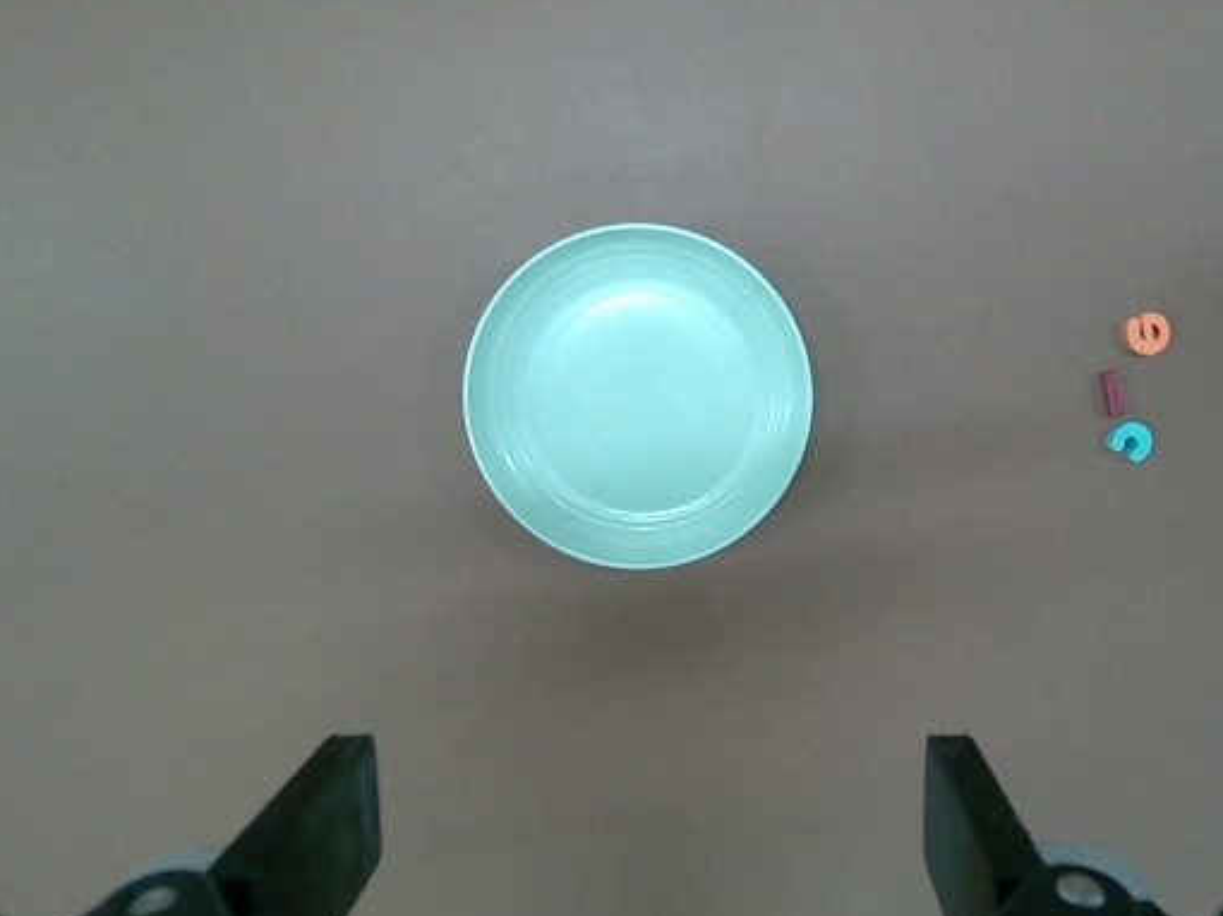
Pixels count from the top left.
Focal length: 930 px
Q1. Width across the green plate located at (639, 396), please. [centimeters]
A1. 19.9cm

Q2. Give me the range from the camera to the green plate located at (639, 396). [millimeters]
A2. 549mm

